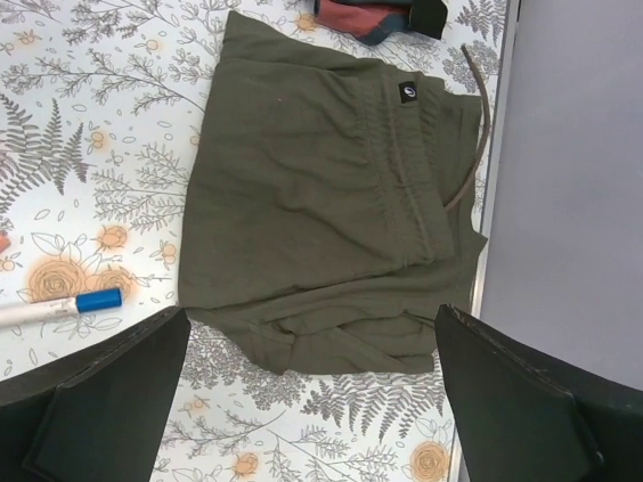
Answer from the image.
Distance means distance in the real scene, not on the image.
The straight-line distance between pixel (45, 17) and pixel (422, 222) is 14.0 inches.
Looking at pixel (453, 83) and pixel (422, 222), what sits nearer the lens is pixel (422, 222).
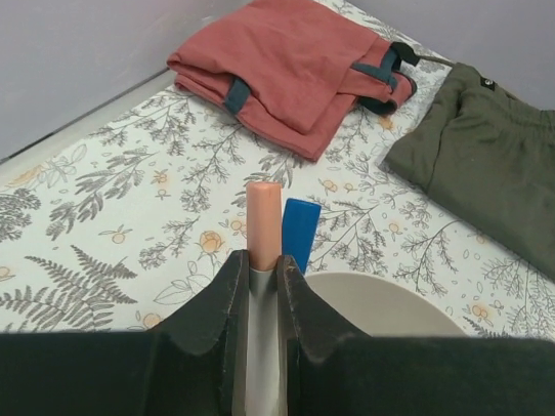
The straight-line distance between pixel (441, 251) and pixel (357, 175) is 4.0 inches.
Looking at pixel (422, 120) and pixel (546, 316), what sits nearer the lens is pixel (546, 316).
